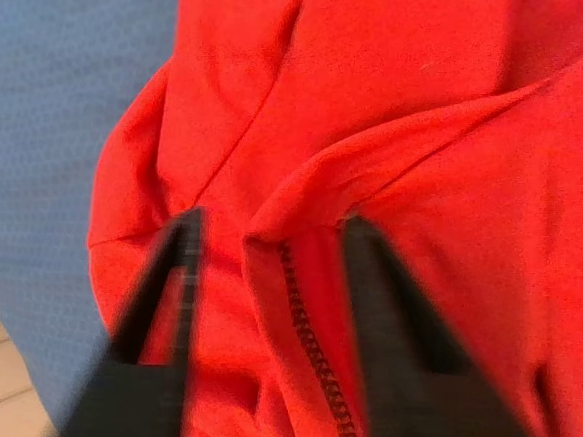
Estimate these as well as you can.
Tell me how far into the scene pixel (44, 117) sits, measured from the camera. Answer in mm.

I'd say 241 millimetres.

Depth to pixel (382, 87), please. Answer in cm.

Roughly 16.1 centimetres.

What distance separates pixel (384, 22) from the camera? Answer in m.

The depth is 0.159 metres.

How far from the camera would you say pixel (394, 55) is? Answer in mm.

Estimated at 159 millimetres.

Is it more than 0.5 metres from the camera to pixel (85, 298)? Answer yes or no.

no

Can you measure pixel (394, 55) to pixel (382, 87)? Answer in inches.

Around 0.4 inches.

